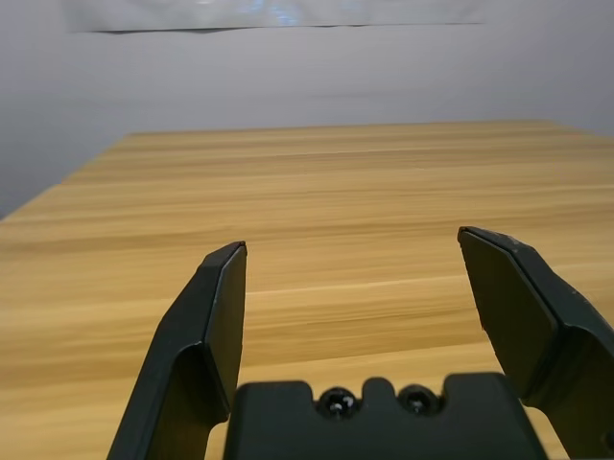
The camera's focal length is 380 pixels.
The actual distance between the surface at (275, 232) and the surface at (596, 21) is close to 88 cm.
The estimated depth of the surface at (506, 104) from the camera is 85 cm.
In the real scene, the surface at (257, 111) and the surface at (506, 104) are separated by 56 cm, point to point.
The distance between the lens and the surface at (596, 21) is 79 cm.
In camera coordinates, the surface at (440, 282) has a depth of 29 cm.
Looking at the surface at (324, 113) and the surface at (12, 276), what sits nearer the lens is the surface at (12, 276).
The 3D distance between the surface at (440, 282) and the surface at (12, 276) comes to 34 cm.
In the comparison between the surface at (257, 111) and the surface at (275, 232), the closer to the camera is the surface at (275, 232).
